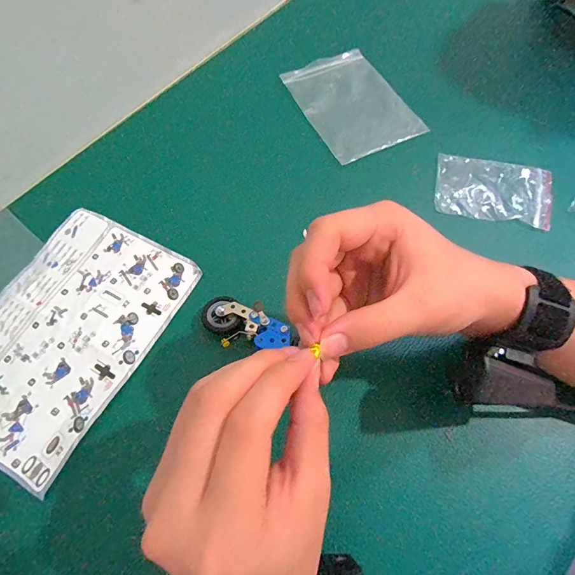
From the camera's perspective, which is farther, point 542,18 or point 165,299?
point 542,18

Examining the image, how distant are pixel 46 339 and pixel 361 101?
1.428ft

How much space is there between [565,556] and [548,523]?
0.086 feet

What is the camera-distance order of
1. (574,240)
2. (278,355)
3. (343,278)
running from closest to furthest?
1. (278,355)
2. (343,278)
3. (574,240)

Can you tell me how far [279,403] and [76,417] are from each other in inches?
9.16

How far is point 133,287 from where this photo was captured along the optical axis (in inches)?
13.89

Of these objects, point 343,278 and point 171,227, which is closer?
point 343,278

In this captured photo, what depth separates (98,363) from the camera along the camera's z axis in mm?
321

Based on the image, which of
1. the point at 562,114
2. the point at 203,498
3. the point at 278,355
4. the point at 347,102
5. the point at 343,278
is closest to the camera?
the point at 203,498

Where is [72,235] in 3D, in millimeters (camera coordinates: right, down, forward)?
(-227, -55, 378)

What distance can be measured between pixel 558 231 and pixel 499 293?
8.31 inches

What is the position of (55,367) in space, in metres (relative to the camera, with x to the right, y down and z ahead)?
(-0.210, 0.072, 0.323)

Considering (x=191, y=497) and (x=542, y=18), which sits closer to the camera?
(x=191, y=497)

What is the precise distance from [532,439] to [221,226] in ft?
1.117

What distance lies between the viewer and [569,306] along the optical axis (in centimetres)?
22.5

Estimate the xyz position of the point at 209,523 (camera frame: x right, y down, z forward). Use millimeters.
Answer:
(-29, 87, 132)

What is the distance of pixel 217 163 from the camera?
420 mm

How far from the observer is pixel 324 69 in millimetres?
467

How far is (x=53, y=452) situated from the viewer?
0.292m

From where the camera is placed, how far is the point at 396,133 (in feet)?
1.364

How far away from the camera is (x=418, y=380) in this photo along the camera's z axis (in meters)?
0.289

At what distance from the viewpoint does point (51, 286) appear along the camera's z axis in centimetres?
35.6
